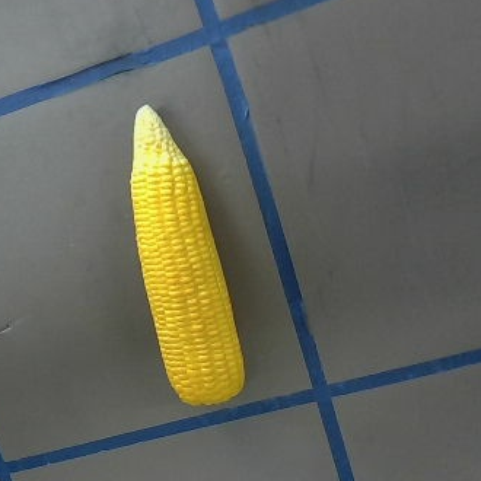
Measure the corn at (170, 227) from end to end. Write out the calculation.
Physical size ≈ 18.0 cm
Opposite edges: (142, 107), (213, 402)
Size in the image = √((213 − 142)² + (402 − 107)²) = 303 px
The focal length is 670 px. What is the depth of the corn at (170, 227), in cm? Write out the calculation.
Distance = focal length × physical size ÷ size in the image = 670 × 18.0 ÷ 303 = 39.8 cm
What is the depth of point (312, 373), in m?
0.449
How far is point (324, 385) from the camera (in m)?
0.450
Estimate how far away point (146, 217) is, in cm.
39.2
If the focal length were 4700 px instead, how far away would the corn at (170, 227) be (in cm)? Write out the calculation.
Distance = focal length × physical size ÷ size in the image = 4700 × 18.0 ÷ 303 = 279.2 cm
